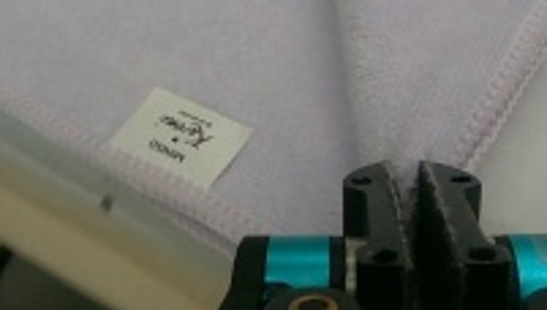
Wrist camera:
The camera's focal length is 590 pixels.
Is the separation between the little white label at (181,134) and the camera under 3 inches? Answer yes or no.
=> No
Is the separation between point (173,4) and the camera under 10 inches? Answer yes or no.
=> Yes
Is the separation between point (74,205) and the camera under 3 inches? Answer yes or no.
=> No
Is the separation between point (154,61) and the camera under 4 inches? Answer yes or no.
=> No
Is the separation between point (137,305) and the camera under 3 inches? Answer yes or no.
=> No
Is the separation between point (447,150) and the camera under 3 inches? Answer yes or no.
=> No
